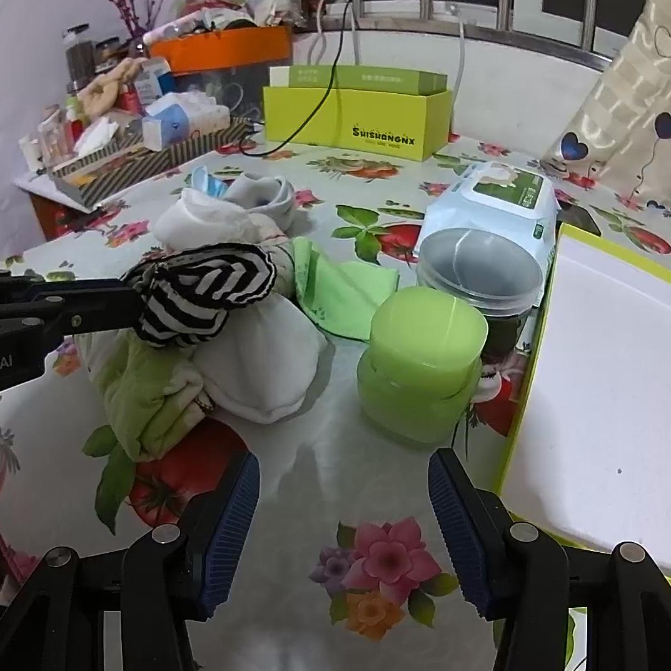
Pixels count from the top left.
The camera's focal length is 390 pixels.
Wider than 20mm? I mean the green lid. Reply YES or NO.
YES
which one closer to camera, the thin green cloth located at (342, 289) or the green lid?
The green lid
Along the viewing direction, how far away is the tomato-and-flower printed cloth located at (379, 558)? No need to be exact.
148mm
